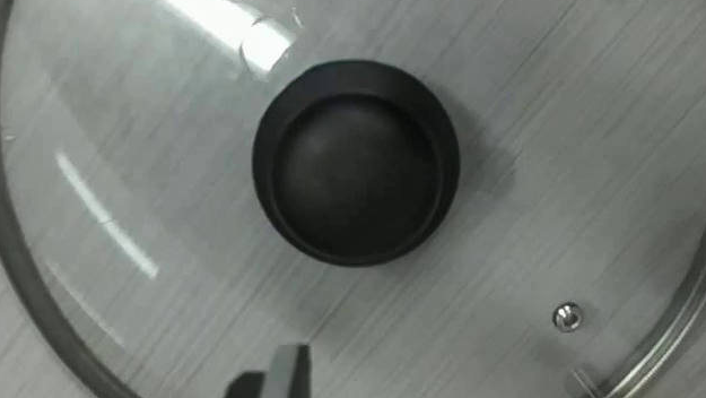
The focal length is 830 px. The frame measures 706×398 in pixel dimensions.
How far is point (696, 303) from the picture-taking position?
0.918 feet

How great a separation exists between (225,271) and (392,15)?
0.328 feet

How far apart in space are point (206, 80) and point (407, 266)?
89 mm

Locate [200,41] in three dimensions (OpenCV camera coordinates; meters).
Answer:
(-0.047, -0.049, 0.266)

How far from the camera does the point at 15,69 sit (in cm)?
26.9

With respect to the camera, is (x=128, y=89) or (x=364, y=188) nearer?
(x=364, y=188)

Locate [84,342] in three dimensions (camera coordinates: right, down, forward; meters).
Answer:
(-0.093, 0.050, 0.287)

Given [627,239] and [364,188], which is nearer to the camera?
[364,188]

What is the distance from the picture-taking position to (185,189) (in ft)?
0.903

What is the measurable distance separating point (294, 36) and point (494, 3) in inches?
2.47

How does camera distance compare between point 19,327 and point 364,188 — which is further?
point 19,327

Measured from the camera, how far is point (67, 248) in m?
0.280

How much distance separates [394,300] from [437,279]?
0.054 ft

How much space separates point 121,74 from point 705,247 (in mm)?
200

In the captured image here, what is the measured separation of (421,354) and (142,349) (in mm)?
98

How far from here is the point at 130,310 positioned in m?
0.285

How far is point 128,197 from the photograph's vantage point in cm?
27.6

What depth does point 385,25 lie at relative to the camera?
0.264 meters

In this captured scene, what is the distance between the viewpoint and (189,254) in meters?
0.280

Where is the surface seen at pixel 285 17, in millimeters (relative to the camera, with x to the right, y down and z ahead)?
(-21, -56, 264)

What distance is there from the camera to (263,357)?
287mm
